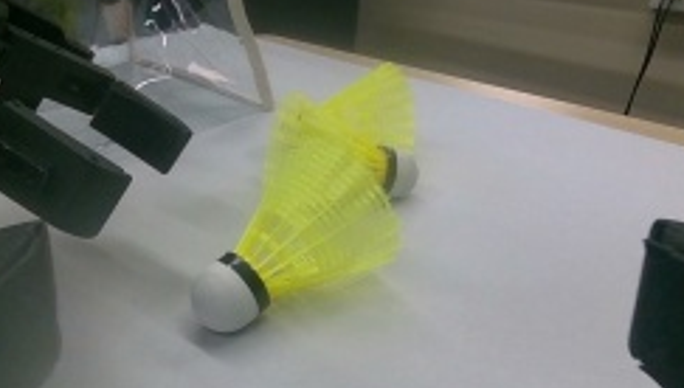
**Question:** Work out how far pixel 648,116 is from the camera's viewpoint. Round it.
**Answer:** roughly 155 cm

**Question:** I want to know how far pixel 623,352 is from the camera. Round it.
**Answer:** roughly 23 cm

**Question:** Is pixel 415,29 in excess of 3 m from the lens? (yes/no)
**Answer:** no

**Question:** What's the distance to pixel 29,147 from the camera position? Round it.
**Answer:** roughly 16 cm

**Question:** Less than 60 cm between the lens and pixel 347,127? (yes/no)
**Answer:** yes

